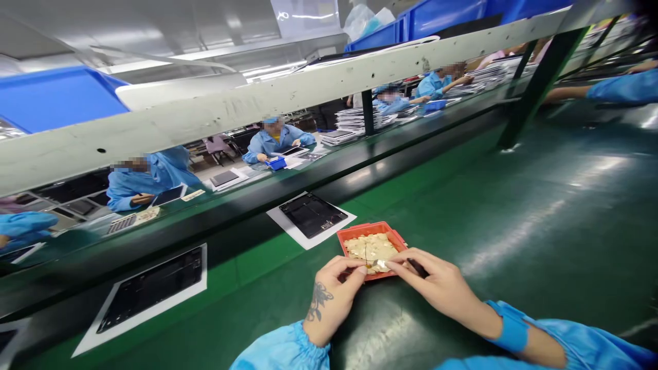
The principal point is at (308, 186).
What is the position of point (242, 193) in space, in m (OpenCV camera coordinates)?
(-0.396, 0.055, 0.986)

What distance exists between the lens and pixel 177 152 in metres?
0.989

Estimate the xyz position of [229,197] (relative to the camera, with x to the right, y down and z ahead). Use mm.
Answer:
(-463, 90, 965)

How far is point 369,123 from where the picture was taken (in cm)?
112.2

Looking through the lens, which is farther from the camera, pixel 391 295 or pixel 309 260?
pixel 309 260

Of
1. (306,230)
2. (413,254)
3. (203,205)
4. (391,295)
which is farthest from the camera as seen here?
(203,205)

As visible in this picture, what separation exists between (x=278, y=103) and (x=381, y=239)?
428mm

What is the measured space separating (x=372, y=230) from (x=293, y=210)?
30.5 centimetres

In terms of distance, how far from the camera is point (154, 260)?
22.46 inches

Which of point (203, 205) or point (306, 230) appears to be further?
point (203, 205)

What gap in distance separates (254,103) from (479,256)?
1.744ft

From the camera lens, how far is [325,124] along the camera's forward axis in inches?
181.24

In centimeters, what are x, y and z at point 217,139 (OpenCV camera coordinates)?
(-217.9, -148.4, 393.9)

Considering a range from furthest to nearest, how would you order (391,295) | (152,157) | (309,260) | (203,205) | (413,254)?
1. (152,157)
2. (203,205)
3. (309,260)
4. (391,295)
5. (413,254)

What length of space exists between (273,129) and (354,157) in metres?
0.708

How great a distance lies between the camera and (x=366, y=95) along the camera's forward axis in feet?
3.260

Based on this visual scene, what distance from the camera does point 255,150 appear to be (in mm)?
1376

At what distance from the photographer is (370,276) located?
33.1 cm

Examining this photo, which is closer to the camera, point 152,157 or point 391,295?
point 391,295

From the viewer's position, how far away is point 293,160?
1.120 metres

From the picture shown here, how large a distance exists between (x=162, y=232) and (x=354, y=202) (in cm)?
84.8

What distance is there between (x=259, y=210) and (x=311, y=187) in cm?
26.5

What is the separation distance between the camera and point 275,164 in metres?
1.049
